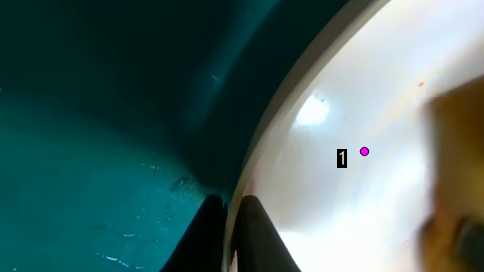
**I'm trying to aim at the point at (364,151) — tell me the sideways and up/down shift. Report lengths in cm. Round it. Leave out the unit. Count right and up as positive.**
4, 1

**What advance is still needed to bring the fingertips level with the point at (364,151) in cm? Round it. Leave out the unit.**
1

